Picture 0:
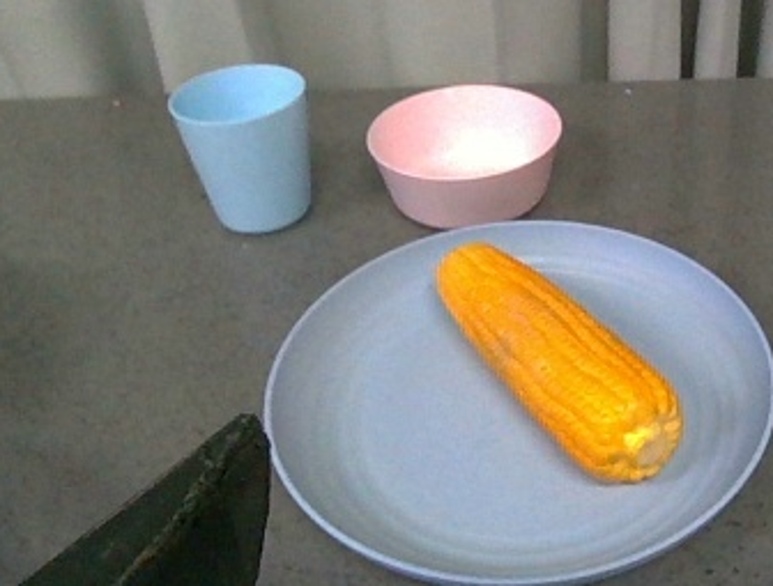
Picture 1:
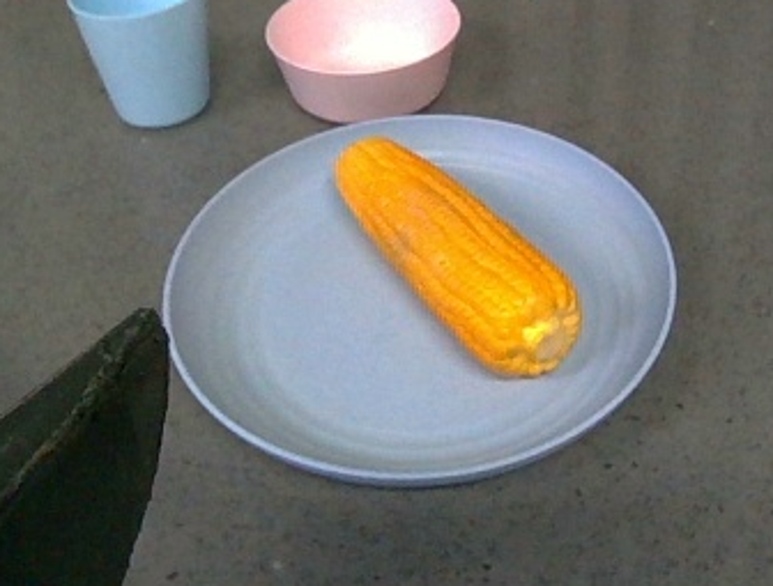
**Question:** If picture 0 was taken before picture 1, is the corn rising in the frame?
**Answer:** yes

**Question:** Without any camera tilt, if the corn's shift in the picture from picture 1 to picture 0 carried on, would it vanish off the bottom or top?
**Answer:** bottom

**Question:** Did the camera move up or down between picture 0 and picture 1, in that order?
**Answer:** down

